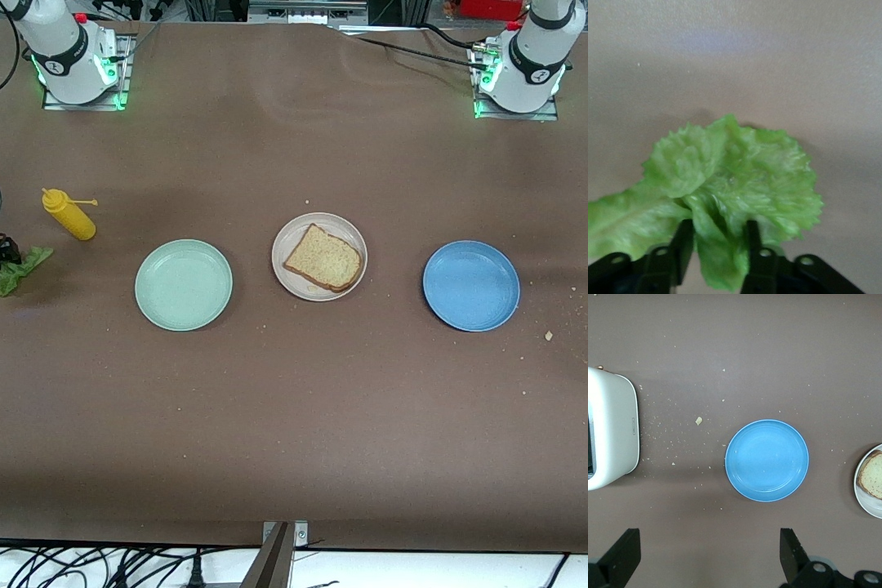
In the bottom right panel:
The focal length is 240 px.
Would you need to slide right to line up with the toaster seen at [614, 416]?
no

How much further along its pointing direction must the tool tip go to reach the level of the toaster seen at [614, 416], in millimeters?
274

